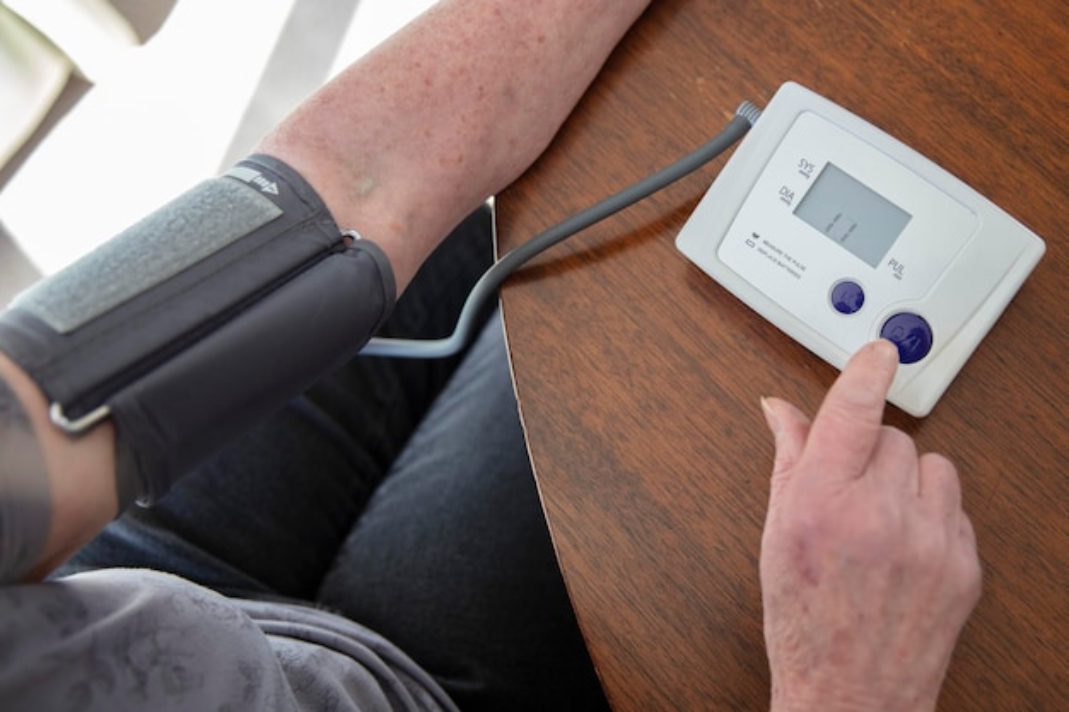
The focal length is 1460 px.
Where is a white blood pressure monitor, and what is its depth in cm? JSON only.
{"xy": [858, 245], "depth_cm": 68.5}
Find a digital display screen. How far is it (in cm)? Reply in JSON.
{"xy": [852, 214], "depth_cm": 68.5}
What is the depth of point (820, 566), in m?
0.630
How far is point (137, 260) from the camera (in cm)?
64.0
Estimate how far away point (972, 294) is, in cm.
67.1
